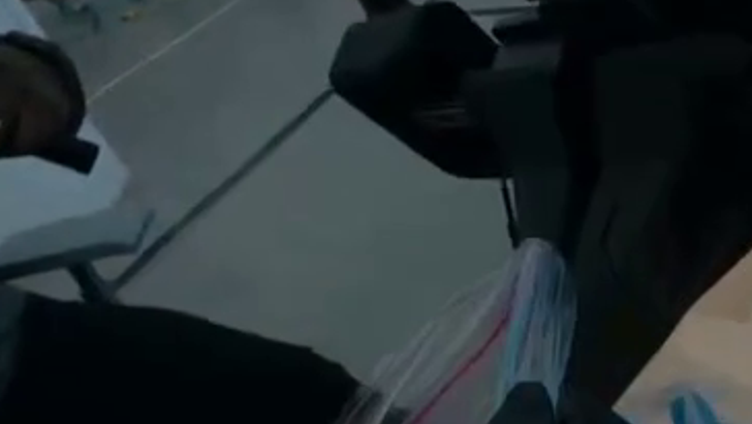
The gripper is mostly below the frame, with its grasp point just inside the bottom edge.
If the hand keeps moving straight where it points, how far until the fingertips are level with the bag @ x=494, y=346 (inches)? Leave out the unit.
0.5
What's the left-right separation from the fingertips to the bag @ x=494, y=346 (inches)?
left 0.3
The bag @ x=494, y=346: how far above or below the gripper axis, as the wrist camera sees it (inches)?
up 0.2
